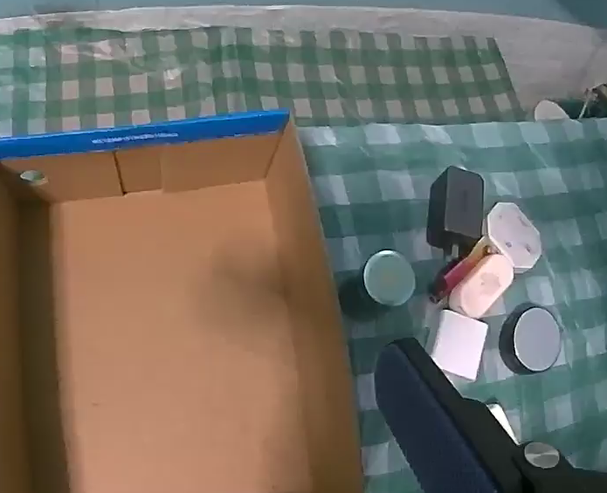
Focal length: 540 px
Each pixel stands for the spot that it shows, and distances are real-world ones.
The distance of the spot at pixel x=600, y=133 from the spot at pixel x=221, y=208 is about 47.9 centimetres.
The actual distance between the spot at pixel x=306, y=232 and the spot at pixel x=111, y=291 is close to 16.5 centimetres.
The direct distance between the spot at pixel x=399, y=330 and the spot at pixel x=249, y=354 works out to 13.1 centimetres.
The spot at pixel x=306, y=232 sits 37.4 centimetres from the camera.
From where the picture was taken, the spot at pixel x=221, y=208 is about 45.3 centimetres away.
